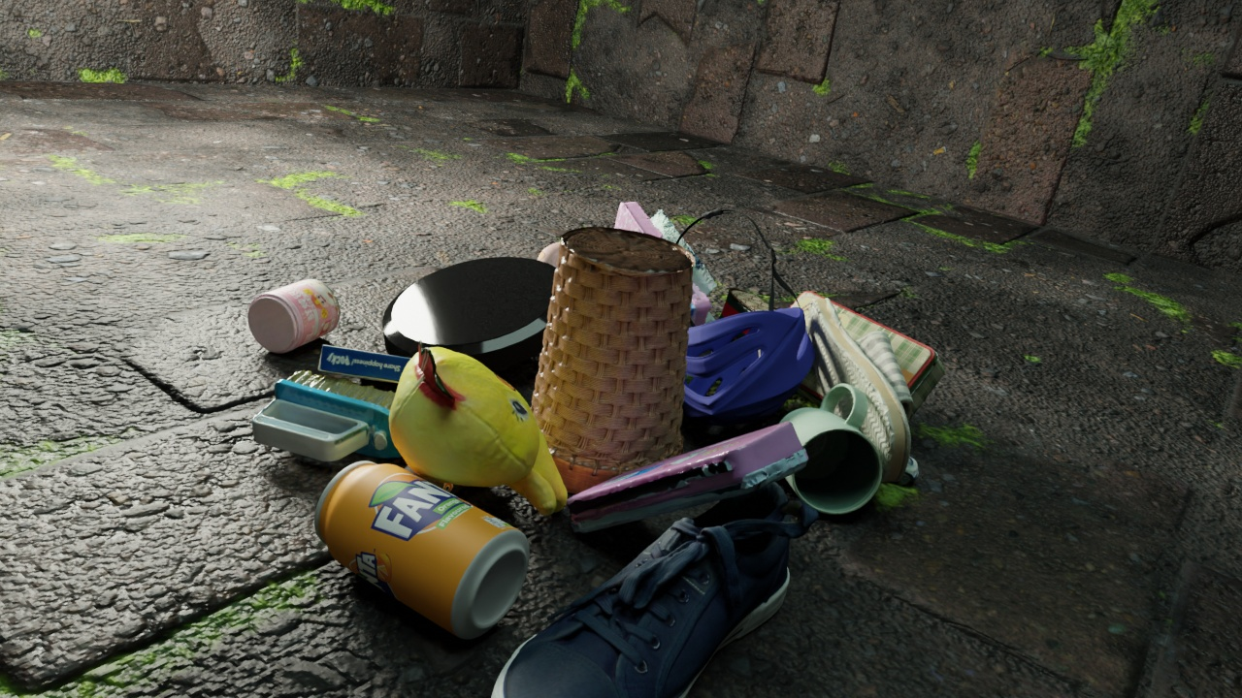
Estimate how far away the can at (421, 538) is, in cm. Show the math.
Opposite edges: (326, 486), (516, 599)
True size parallel to the image plane ≈ 15.4 cm
Size in pixels = sqrt((516 - 326)^2 + (599 - 486)^2) = 221 px
Focal length ≈ 890 px
Distance from the camera = focal length * true size / size in pixels = 890 * 15.4 / 221 = 62.0 cm
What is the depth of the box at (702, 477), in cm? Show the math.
Opposite edges: (569, 518), (801, 445)
True size parallel to the image plane ≈ 18.4 cm
Size in pixels = sqrt((801 - 569)^2 + (518 - 445)^2) = 243 px
Distance from the camera = focal length * true size / size in pixels = 890 * 18.4 / 243 = 67.4 cm
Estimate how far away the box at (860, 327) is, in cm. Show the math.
Opposite edges: (808, 377), (920, 407)
True size parallel to the image plane ≈ 13.4 cm
Size in pixels = sqrt((920 - 808)^2 + (407 - 377)^2) = 116 px
Distance from the camera = focal length * true size / size in pixels = 890 * 13.4 / 116 = 102.8 cm
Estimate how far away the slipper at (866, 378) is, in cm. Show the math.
Opposite edges: (796, 300), (909, 460)
True size parallel to the image plane ≈ 20.0 cm
Size in pixels = sqrt((909 - 796)^2 + (460 - 300)^2) = 196 px
Distance from the camera = focal length * true size / size in pixels = 890 * 20.0 / 196 = 90.8 cm
